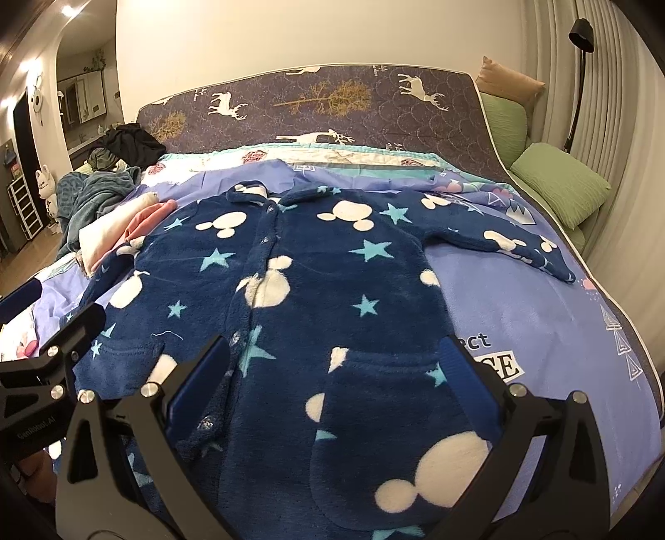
If I'm looking through this camera, how far away is the periwinkle bedspread at 519,306 in millimeters? Roughly is fine. Leave out the unit.
263

Does the spot at 244,400 lie farther from the camera than the spot at 191,108? Answer yes or no.
No

What's the distance to the spot at 149,246 from the camera position in millimeters? Roughly is fine. Leave out the unit.
332

